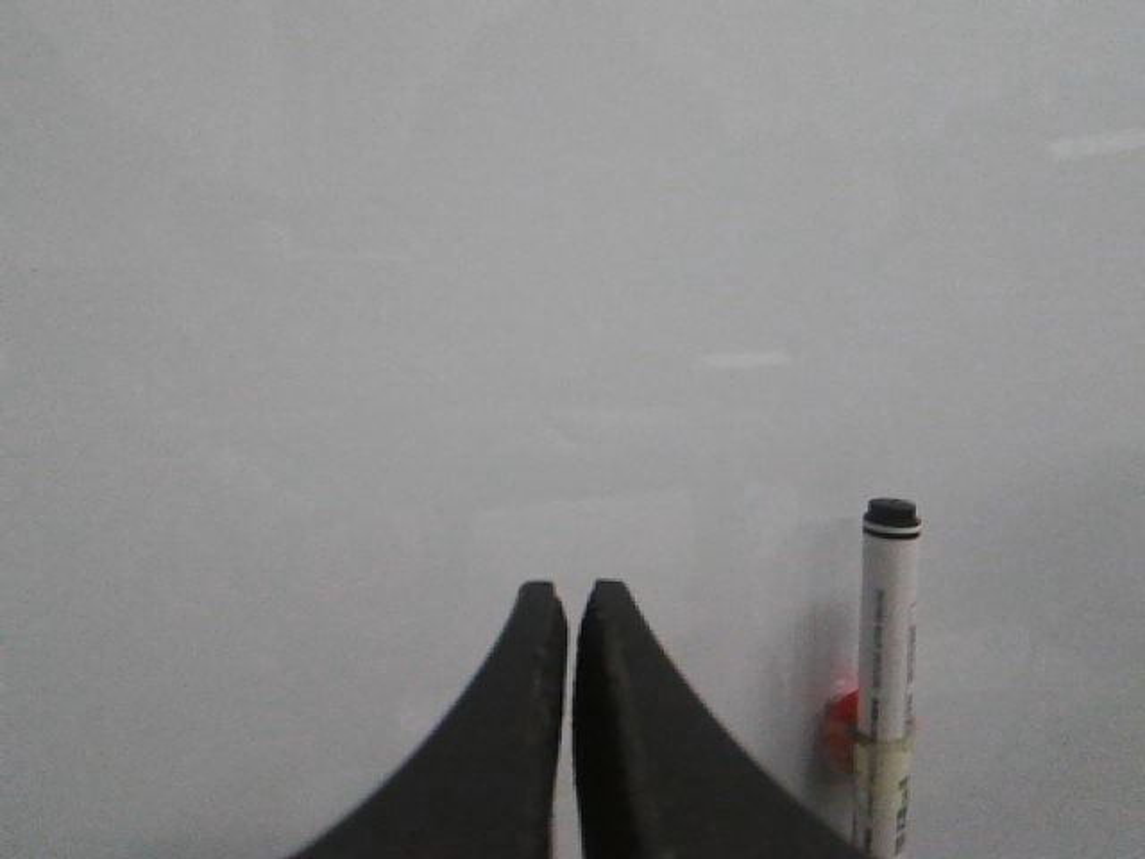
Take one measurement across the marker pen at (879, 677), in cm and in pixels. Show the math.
True span ~ 1.5 cm
Endpoints: (858, 677), (913, 679)
Span in the image = sqrt((913 - 858)**2 + (679 - 677)**2) = 55 px
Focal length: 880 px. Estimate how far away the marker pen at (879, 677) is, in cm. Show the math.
Distance from the camera = focal length * true span / span in the image = 880 * 1.5 / 55 = 24.0 cm
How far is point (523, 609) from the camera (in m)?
0.10
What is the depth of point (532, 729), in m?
0.08
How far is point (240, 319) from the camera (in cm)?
20.8
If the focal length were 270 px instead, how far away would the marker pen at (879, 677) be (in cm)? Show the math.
Distance from the camera = focal length * true span / span in the image = 270 * 1.5 / 55 = 7.4 cm
